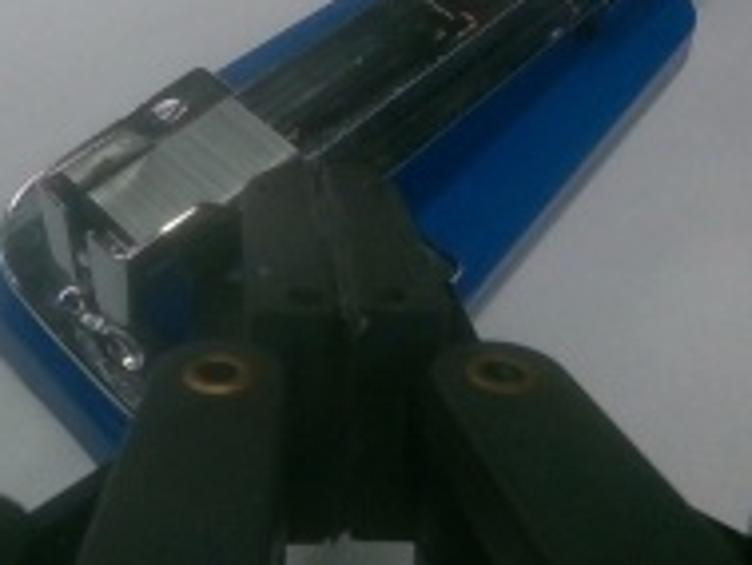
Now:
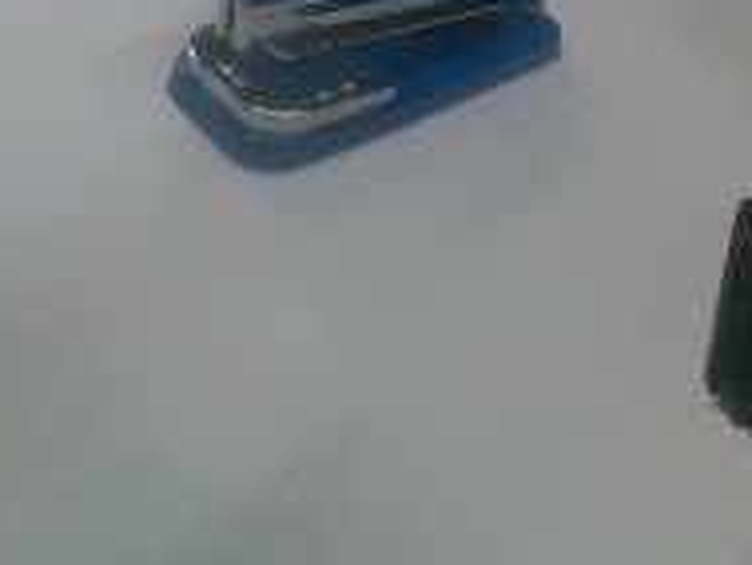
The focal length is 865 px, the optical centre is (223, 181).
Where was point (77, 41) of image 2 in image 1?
out of view
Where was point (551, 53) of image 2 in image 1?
[682, 54]
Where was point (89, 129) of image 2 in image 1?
out of view
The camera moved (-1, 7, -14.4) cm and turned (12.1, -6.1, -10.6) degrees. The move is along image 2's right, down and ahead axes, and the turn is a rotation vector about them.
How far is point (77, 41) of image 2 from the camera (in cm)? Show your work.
In image 1: out of view, so can't triangulate
Depth by eye ≈ 28.6 cm
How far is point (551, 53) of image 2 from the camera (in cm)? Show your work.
In image 1: (682, 54)
Lens distortion: small
Corrected for the turn = (682, 54) rotated by (-12.1, 6.1, 10.6) degrees = (808, 336)
Parallax in y = 336 - 53 = 283 px
Pixels from centre = 336 - 181 = 155 px
Depth = (focal length * move down - pixels from centre * move ahead) / parallax = (865 * 7 - 155 * (-14.4)) / 283 = (6055 - (-2232)) / 283 = 8287 / 283 = 29.3 cm
